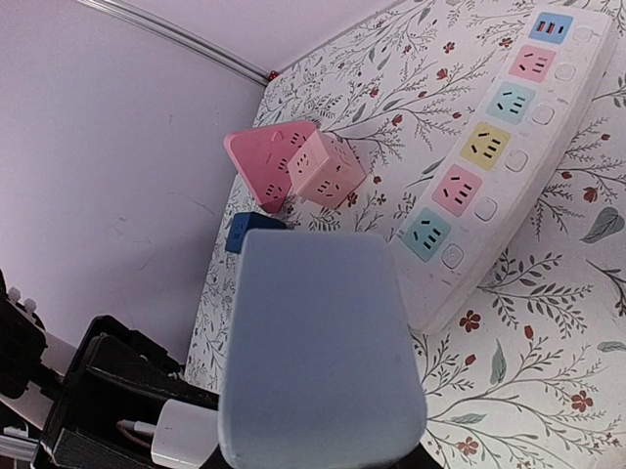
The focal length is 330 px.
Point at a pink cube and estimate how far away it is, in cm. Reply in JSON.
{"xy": [327, 171], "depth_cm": 34.7}
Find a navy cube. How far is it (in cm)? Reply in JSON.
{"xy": [246, 220], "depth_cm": 44.0}
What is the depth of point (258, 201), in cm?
48.2
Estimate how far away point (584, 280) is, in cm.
16.6
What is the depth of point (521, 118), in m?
0.202
